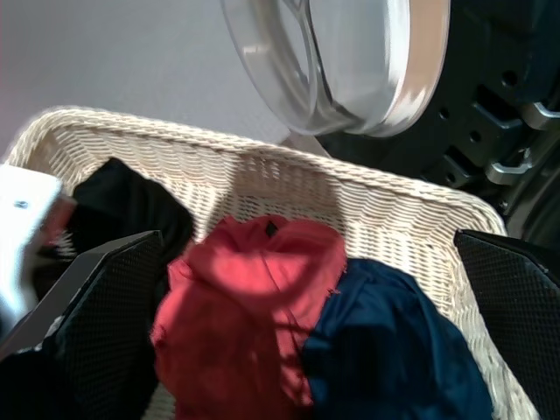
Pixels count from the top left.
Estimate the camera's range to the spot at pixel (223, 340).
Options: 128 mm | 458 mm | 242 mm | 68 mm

242 mm

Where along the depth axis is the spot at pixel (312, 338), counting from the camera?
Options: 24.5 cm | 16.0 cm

24.5 cm

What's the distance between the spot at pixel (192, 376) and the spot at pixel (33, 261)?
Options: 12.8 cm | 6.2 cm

12.8 cm

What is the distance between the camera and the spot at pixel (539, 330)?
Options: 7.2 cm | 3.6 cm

7.2 cm

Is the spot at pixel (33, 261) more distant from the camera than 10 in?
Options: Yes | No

No

